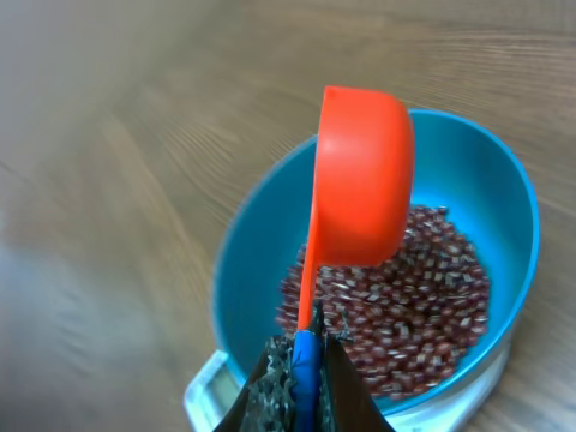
(1) how far left right up down to get on the scale at column 441, row 414
Answer in mm. Roughly is fine.
Solution: It needs 64mm right and 106mm down.
(2) how far left right up down to get on the scoop at column 363, row 166
Answer in mm. Roughly is fine.
Solution: It needs 13mm right and 37mm up.
(3) Tell me which way, left or right, the TCP should go for the blue bowl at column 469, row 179.
Solution: right
(4) How deep is the scale at column 441, row 414 relative to the fingertips, in the gripper's pointing direction (mm)? Roughly is fine.
Solution: The scale at column 441, row 414: 68mm.
(5) Looking down the gripper's axis, how far ahead of the tips is the blue bowl (mm)? Roughly is fine.
Solution: 135mm.
